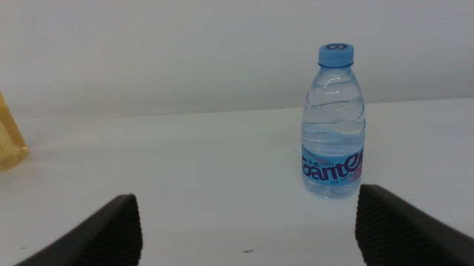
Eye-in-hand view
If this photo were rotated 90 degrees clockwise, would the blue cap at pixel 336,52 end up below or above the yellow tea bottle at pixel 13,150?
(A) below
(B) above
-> A
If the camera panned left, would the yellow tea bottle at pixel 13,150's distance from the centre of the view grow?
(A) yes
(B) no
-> B
